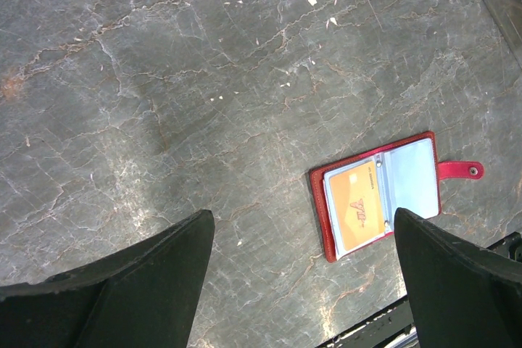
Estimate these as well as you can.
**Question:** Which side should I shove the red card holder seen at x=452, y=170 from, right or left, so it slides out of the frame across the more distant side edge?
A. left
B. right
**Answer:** B

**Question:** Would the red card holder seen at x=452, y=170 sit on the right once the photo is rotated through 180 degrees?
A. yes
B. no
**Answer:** B

